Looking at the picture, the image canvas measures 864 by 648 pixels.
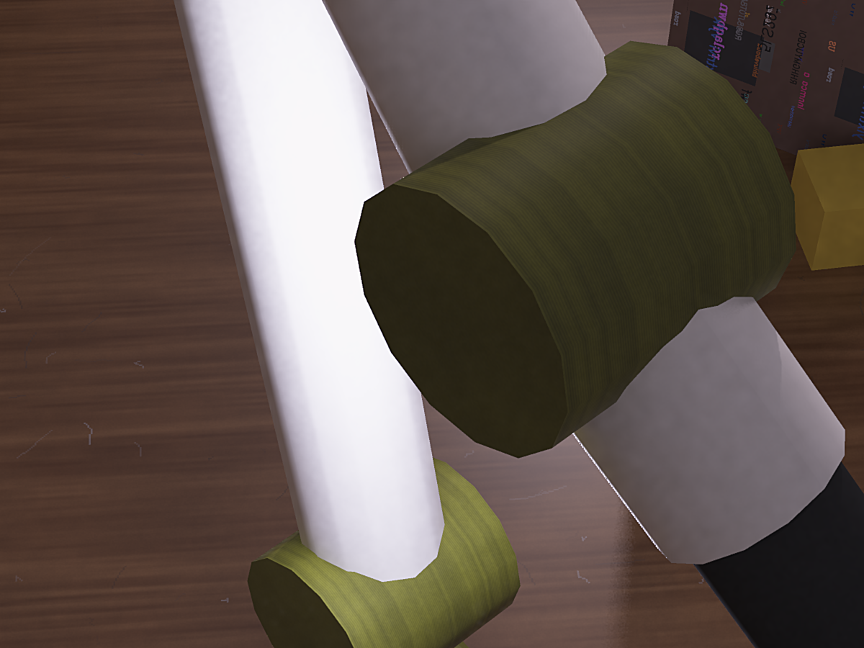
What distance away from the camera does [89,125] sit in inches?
41.56

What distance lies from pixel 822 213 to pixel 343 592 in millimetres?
374

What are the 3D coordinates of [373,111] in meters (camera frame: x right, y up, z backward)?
(-0.029, 0.107, -1.069)

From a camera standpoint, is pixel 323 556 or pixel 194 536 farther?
pixel 194 536

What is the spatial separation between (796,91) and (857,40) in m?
0.048

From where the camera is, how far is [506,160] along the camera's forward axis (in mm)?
427

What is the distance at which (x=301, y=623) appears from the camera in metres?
0.721

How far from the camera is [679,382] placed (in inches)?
17.36

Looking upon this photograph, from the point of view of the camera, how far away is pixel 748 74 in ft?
3.403

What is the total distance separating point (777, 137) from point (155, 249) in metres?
0.311

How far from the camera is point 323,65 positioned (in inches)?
23.48

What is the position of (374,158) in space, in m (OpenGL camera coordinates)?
(-0.017, 0.049, -0.631)

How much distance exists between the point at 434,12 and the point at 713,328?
8.8 centimetres

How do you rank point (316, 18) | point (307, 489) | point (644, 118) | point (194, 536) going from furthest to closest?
point (194, 536) > point (307, 489) > point (316, 18) > point (644, 118)

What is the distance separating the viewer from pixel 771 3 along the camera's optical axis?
1002mm

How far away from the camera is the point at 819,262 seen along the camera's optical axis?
0.998 m

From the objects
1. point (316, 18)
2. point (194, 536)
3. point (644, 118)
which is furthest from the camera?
point (194, 536)

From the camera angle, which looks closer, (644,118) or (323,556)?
(644,118)

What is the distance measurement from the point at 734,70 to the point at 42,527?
40.4 centimetres

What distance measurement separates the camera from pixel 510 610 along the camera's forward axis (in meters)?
0.864

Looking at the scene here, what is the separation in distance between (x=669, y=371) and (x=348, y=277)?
211 mm

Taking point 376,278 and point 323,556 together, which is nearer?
point 376,278

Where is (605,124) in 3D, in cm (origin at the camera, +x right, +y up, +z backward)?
(3.6, 4.1, -43.6)
